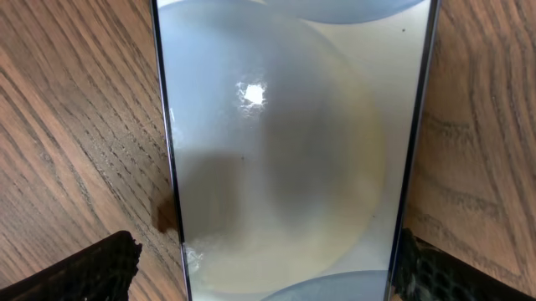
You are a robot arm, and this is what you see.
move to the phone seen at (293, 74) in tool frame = 0.8 cm to the right / 5.8 cm up / 0.4 cm forward.
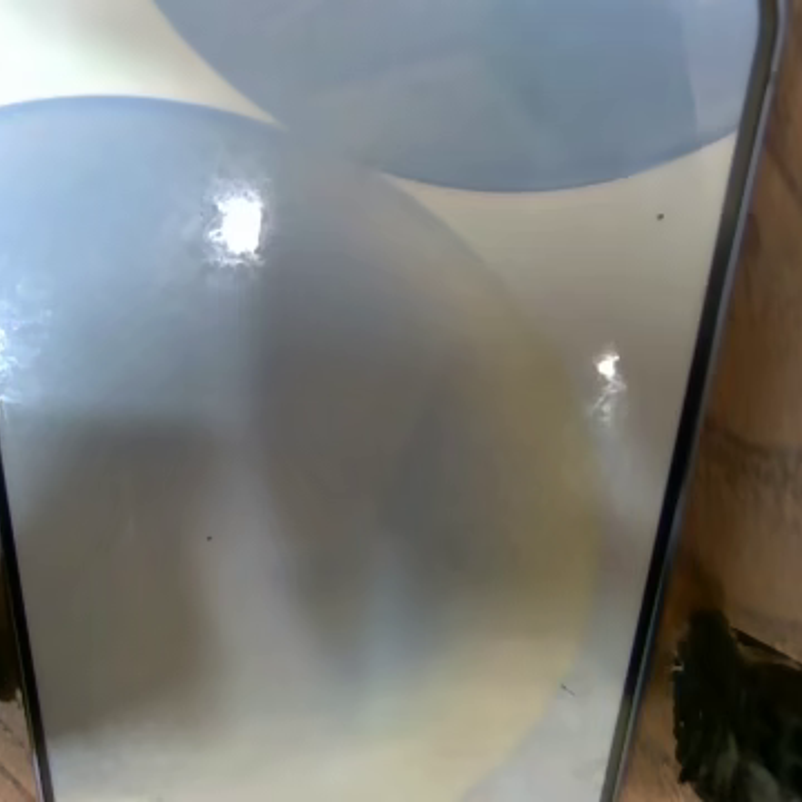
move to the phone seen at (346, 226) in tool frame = 0.1 cm to the right / 5.6 cm up / 0.1 cm forward.
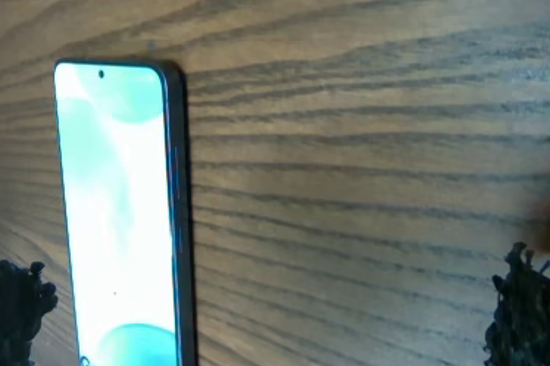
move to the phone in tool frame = 5.7 cm to the left / 0.4 cm up / 8.9 cm forward.
